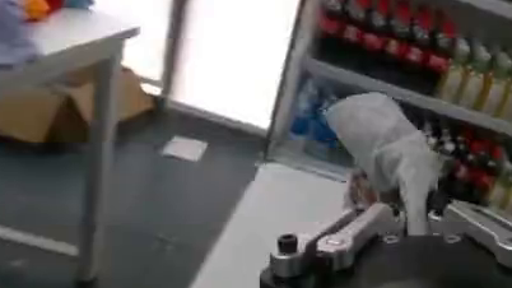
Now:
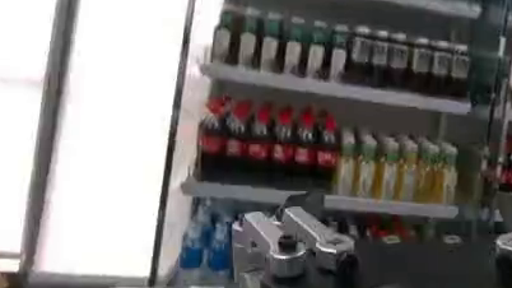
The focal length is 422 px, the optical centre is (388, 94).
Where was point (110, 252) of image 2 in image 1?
[226, 99]
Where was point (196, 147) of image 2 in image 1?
[317, 24]
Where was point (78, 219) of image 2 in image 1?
[203, 65]
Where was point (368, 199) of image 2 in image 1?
[468, 109]
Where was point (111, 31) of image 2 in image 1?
out of view
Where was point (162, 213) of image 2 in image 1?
[282, 82]
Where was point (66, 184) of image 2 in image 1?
[196, 32]
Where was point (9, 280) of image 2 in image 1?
[152, 102]
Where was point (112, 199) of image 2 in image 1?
[231, 53]
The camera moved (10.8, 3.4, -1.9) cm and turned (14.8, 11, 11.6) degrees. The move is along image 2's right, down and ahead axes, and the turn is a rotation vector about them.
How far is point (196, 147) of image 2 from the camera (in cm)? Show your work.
Match in image 1: (317, 24)
Lens distortion: small
Without the rotation = (317, 24) rotated by (-14.8, -11, -11.6) degrees = (228, 158)
Shift in x = 228 - 196 = 32 px
Pixels from centre = 228 - 388 = -160 px
Depth = (focal length × move right - pixels from centre × move ahead) / shift = (422 × 10.8 - (-160) × (-1.9)) / 32 = (4557.6 - 304) / 32 = 4253.6 / 32 = 132.9 cm
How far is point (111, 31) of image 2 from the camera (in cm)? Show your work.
Match in image 1: out of view, so can't triangulate
Estimated depth ≈ 176.1 cm
